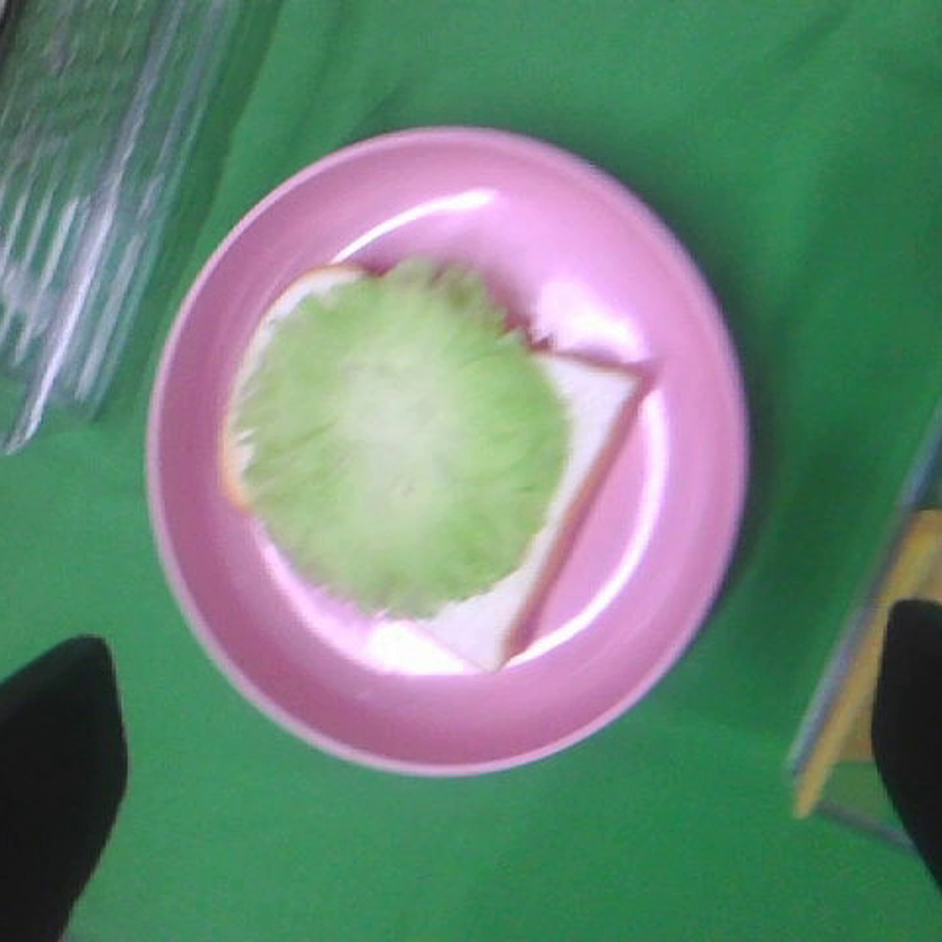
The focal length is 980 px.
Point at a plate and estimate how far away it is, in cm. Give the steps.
Position in the image: (585, 265)
Edges: (447, 128), (447, 774)
Size in pixels = 774 - 128 = 646 px
True size ≈ 21.1 cm
Depth = focal length * true size / size in pixels = 980 * 21.1 / 646 = 32.0 cm
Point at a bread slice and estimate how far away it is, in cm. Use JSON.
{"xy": [481, 628], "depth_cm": 32.6}
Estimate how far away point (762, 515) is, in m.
0.324
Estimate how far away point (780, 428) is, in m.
0.321
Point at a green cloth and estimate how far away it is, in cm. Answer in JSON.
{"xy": [846, 157], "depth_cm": 31.1}
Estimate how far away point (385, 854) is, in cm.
37.0
